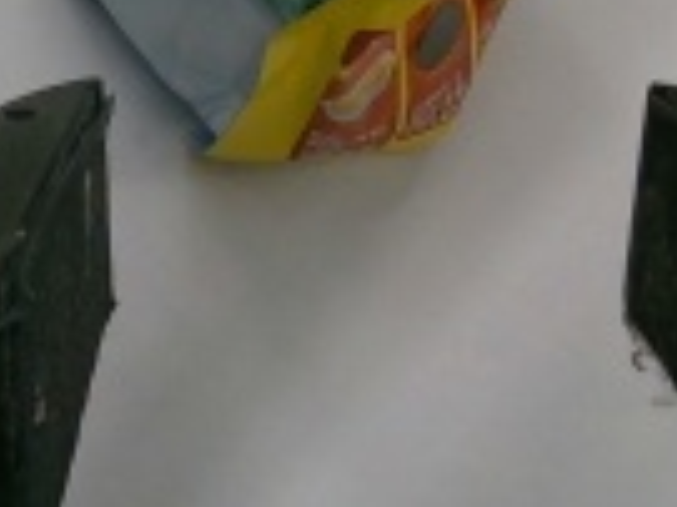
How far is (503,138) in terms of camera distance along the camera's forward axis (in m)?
0.194

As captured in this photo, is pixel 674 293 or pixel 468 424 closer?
pixel 674 293

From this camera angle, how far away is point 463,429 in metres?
0.169

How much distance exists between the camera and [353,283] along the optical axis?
17.2 centimetres

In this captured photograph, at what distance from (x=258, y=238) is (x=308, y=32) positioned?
47 millimetres

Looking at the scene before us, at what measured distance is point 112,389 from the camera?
6.00 inches

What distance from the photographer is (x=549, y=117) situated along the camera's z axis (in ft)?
0.655

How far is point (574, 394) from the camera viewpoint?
7.03 inches

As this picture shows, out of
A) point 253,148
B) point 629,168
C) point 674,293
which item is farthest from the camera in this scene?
point 629,168

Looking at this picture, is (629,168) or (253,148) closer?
(253,148)

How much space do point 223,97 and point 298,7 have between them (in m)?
0.029

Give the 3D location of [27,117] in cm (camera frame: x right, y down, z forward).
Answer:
(-2.8, -1.2, 9.6)

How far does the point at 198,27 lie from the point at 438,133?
5.4cm

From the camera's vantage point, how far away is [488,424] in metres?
0.171

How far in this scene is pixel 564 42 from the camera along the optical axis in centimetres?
20.8

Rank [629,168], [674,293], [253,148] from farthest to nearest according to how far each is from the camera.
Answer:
[629,168] > [253,148] > [674,293]

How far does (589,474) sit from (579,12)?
90 millimetres

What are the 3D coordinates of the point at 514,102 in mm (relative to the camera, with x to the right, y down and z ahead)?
(31, -27, 198)

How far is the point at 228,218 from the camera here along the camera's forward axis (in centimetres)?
16.9

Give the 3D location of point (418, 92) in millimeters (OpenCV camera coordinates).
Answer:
(12, -24, 162)

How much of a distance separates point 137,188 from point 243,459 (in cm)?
4.4
